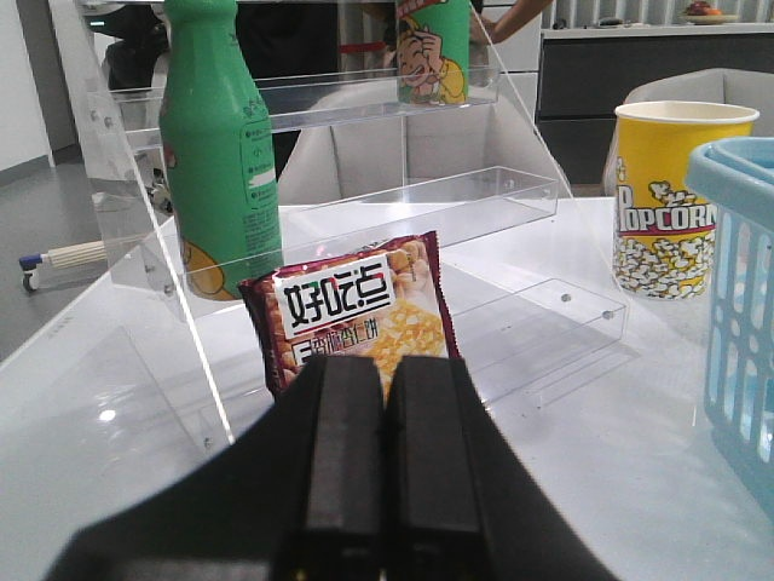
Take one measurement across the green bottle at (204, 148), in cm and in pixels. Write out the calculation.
Real size ~ 6.2 cm
Edge pixels: (165, 153), (271, 142)
Apparent size = sqrt((271 - 165)**2 + (153 - 142)**2) = 107 px
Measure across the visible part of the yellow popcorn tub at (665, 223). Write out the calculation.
Real size ~ 19.3 cm
Edge pixels: (684, 297), (687, 102)
Apparent size = sqrt((687 - 684)**2 + (297 - 102)**2) = 195 px
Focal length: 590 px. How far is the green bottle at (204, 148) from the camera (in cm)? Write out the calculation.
Distance = focal length * real size / apparent size = 590 * 6.2 / 107 = 34.2 cm
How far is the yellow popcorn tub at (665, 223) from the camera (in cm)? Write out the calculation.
Distance = focal length * real size / apparent size = 590 * 19.3 / 195 = 58.4 cm
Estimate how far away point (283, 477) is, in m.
0.077
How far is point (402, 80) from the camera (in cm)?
52.4
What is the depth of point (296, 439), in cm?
8.6
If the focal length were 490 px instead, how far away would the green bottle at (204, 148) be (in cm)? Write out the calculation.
Distance = focal length * real size / apparent size = 490 * 6.2 / 107 = 28.4 cm
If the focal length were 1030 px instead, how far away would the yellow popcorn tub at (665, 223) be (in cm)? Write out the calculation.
Distance = focal length * real size / apparent size = 1030 * 19.3 / 195 = 101.9 cm
